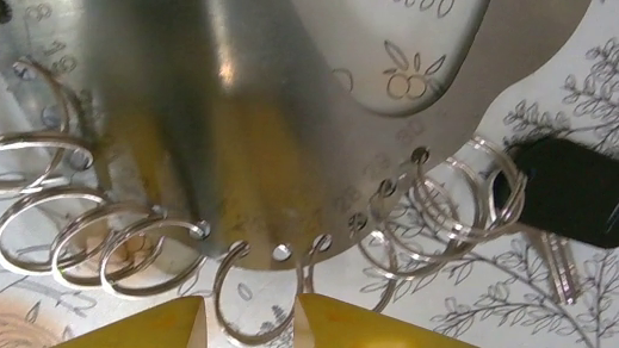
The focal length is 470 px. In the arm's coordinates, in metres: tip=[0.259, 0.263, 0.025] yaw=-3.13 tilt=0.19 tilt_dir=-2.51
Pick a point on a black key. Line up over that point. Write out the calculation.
Black key: at (571, 193)
Where the gripper would land: (241, 277)
Error right in the image ≈ 0.080 m
Error up in the image ≈ 0.014 m
Image right, in the arm's axes = (cos(yaw), sin(yaw)) = (cos(-3.13), sin(-3.13)) = (-1.000, -0.012)
Image up, in the arm's axes = (-sin(yaw), cos(yaw)) = (0.012, -1.000)
Move = error right * image right + error up * image up = 0.080 * (-1.000, -0.012) + 0.014 * (0.012, -1.000) = (-0.080, -0.015) m
Goal = tip + move = (0.259, 0.263) + (-0.080, -0.015) = (0.179, 0.248) m
Distance to move = sqrt((-0.080)^2 + (-0.015)^2) = 0.081 m
Lined up already (within 0.02 m)? 0.081 >= 0.02, so no
